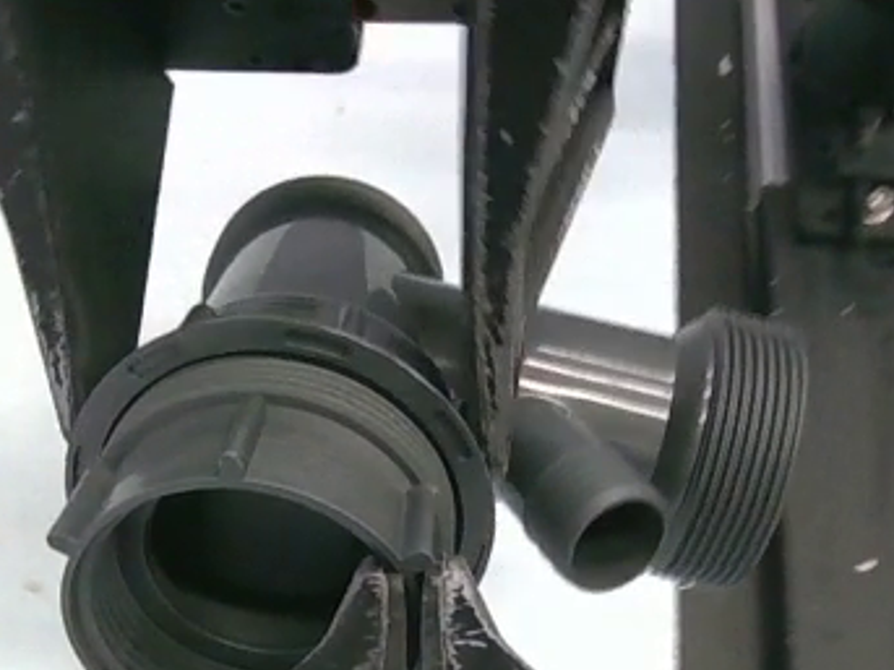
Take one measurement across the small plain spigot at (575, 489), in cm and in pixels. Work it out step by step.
Physical size ≈ 2.2 cm
Edges: (530, 535), (616, 449)
Size in pixels = √((616 - 530)² + (535 - 449)²) = 122 px
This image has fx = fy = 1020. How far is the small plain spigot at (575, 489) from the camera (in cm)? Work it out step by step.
Distance from the camera = focal length · physical size / size in pixels = 1020 · 2.2 / 122 = 18.4 cm
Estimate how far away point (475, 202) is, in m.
0.15
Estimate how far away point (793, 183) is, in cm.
47.0
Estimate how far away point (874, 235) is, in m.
0.46
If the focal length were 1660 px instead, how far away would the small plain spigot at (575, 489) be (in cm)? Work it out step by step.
Distance from the camera = focal length · physical size / size in pixels = 1660 · 2.2 / 122 = 29.9 cm
